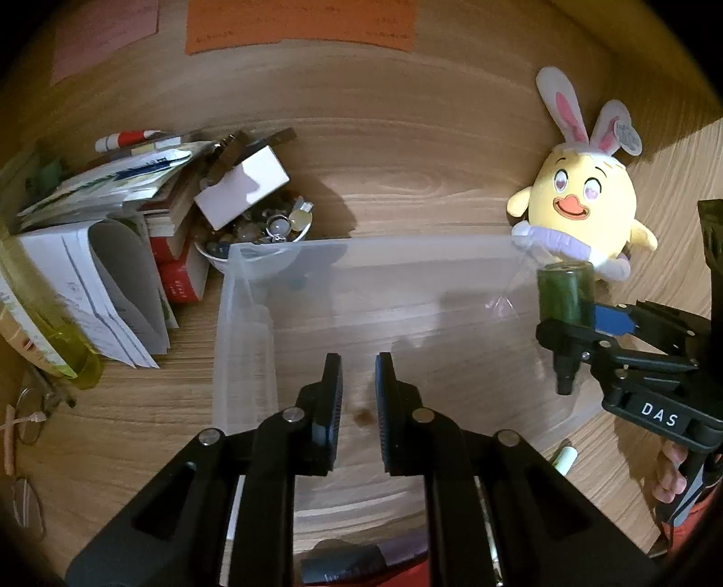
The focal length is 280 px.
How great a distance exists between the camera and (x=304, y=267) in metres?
0.19

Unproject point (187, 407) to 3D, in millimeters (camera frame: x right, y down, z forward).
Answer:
(-127, 84, 161)

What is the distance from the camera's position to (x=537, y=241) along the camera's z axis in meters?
0.22

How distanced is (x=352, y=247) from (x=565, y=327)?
0.473 feet

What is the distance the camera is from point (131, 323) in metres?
0.14

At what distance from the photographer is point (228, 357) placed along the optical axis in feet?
0.37

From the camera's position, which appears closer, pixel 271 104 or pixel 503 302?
pixel 271 104

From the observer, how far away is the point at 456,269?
0.23 m

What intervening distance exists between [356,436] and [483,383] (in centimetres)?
10.9

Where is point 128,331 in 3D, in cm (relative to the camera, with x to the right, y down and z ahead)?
(-15.8, 2.6, 13.7)

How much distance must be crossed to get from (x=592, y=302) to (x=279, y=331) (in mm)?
232

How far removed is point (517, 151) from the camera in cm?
29.1

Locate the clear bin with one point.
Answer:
[244, 316]

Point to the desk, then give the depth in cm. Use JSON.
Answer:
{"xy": [406, 149], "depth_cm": 27.0}

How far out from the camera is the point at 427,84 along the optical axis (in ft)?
0.71

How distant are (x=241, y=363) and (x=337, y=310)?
108mm

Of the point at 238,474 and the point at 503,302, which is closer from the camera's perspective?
the point at 238,474

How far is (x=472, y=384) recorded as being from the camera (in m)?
0.20

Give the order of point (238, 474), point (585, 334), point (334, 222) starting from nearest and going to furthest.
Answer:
point (238, 474), point (585, 334), point (334, 222)
